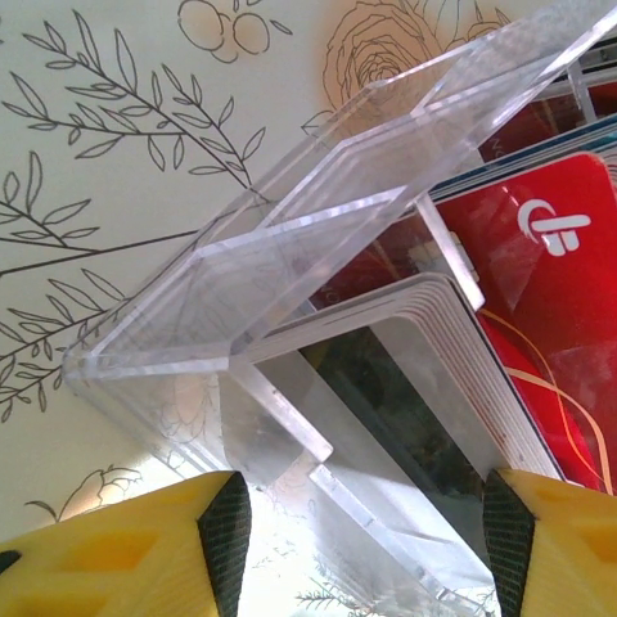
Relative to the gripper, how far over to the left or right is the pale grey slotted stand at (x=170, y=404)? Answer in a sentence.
To be in line with the pale grey slotted stand, the fingertips should slide 3.7 cm left.

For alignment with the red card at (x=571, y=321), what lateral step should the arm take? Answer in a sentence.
The left/right displacement of the red card at (x=571, y=321) relative to the tool tip is 3.7 cm right.

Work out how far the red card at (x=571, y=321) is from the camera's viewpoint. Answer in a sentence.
Seen from the camera, the red card at (x=571, y=321) lies at a depth of 9.0 cm.

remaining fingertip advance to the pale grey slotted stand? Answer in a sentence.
The forward offset of the pale grey slotted stand from the gripper's fingertips along the approach axis is 0.7 cm.

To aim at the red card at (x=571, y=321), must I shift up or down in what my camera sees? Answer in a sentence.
In the camera picture, the vertical way to aim at the red card at (x=571, y=321) is up.

